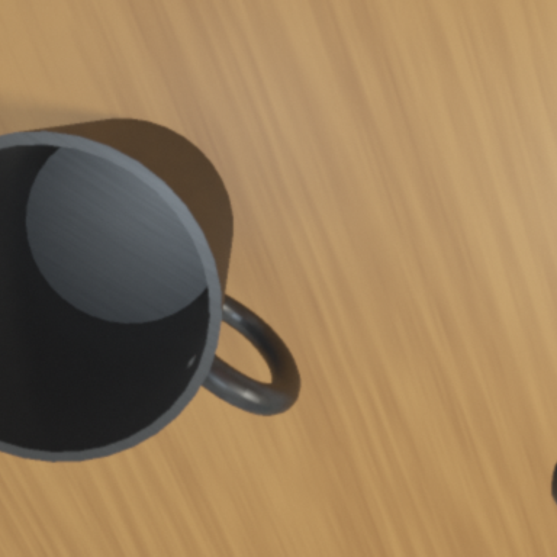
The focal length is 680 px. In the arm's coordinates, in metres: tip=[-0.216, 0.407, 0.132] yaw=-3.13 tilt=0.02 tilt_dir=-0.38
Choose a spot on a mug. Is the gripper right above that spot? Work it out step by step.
Mug: at (70, 290)
Where the gripper would land: (248, 235)
Gap right in the picture ≈ -0.075 m
Gap up in the picture ≈ -0.023 m
Picture right, in the arm's axes = (cos(yaw), sin(yaw)) = (cos(-3.13), sin(-3.13)) = (-1.000, -0.012)
Picture up, in the arm's axes = (-sin(yaw), cos(yaw)) = (0.012, -1.000)
Move = gap right × picture right + gap up × picture up = -0.075 × (-1.000, -0.012) + (-0.023) × (0.012, -1.000) = (0.075, 0.024) m
New position = tip + move = (-0.216, 0.407) + (0.075, 0.024) = (-0.141, 0.431) m
Distance to move = √(0.075² + 0.024²) = 0.079 m
Lined up (within 0.02 m)? 0.079 ≥ 0.02, so no
